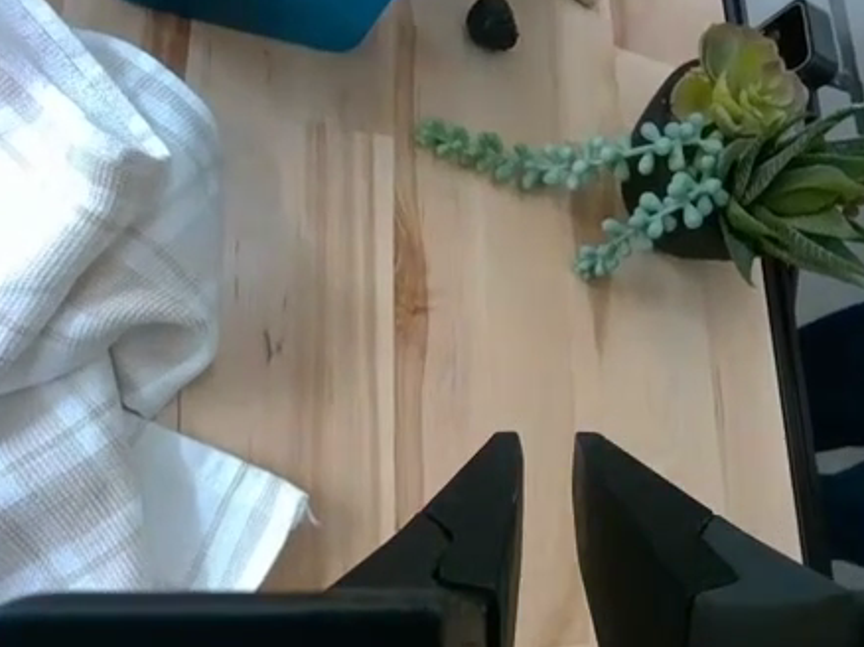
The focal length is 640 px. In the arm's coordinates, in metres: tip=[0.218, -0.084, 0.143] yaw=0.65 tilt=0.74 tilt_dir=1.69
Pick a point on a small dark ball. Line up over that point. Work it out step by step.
Small dark ball: pixel (484, 24)
Going straight down, the gripper lands at: (349, 505)
Error right in the picture ≈ 0.048 m
Error up in the picture ≈ 0.233 m
Picture right, in the arm's axes = (cos(yaw), sin(yaw)) = (cos(0.65), sin(0.65)) = (0.796, 0.605)
Picture up, in the arm's axes = (-sin(yaw), cos(yaw)) = (-0.605, 0.796)
Move = error right × picture right + error up × picture up = 0.048 × (0.796, 0.605) + 0.233 × (-0.605, 0.796) = (-0.103, 0.215) m
Goal = tip + move = (0.218, -0.084) + (-0.103, 0.215) = (0.115, 0.131) m
Distance to move = √((-0.103)² + 0.215²) = 0.238 m
Lined up before the move (within 0.02 m)? 0.238 ≥ 0.02, so no
